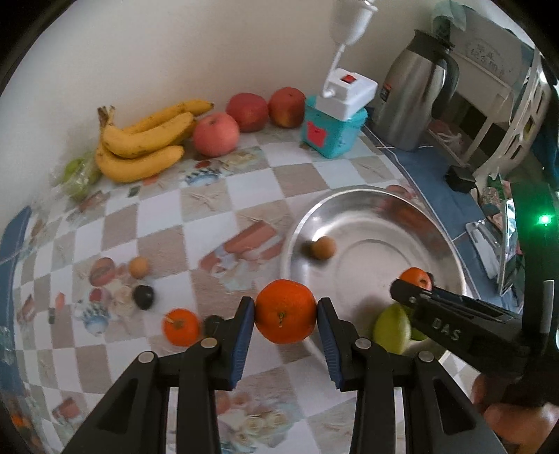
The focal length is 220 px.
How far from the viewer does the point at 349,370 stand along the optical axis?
0.232 feet

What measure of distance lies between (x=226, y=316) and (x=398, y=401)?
0.702 feet

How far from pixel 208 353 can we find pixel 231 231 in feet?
0.613

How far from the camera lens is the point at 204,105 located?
0.286 metres

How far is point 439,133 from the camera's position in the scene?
41.9cm

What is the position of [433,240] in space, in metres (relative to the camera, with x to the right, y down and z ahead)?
(0.206, -0.008, 0.243)

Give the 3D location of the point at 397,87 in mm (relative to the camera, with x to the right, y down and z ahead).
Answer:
(219, -306, 284)

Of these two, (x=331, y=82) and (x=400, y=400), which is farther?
(x=331, y=82)

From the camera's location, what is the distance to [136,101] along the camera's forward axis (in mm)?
267

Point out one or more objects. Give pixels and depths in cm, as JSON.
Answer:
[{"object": "desk", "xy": [209, 223], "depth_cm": 25.0}]

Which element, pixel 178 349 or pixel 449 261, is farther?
pixel 449 261

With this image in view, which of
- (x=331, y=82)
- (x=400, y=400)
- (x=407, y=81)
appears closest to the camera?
(x=400, y=400)

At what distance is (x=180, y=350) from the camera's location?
0.598 ft

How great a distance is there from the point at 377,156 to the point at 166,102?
0.417 m

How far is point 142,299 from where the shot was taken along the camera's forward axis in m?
0.184

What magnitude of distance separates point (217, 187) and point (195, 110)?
0.154 m

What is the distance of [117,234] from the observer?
0.760 ft

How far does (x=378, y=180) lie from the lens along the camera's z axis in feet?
1.026
